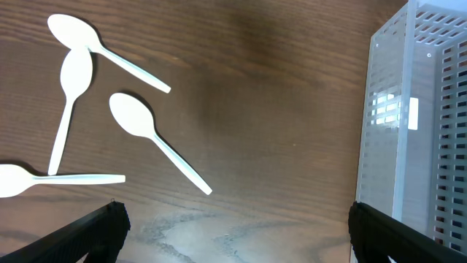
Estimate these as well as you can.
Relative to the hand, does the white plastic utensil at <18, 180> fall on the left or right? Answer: left
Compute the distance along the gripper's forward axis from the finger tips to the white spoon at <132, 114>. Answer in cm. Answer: approximately 20.5 centimetres
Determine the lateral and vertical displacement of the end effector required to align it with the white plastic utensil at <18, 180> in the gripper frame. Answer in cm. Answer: 25.7 centimetres left, 10.1 centimetres down
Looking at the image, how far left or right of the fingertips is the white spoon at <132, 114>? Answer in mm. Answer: 129 millimetres left
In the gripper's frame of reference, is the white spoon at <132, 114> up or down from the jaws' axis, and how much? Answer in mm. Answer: 38 millimetres down
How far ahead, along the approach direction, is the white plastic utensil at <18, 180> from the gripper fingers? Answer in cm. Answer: approximately 15.3 centimetres
